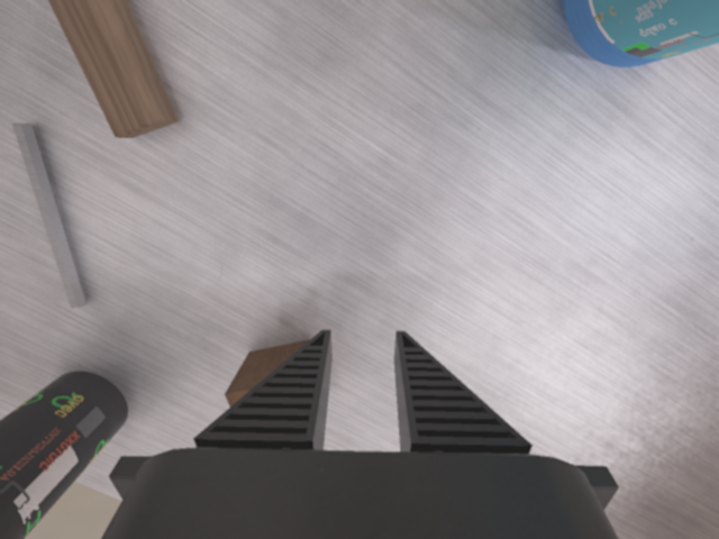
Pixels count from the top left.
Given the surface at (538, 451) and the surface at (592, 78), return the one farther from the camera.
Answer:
the surface at (538, 451)
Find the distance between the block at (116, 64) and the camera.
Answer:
13.1 centimeters
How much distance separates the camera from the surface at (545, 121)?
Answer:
14.4 centimeters
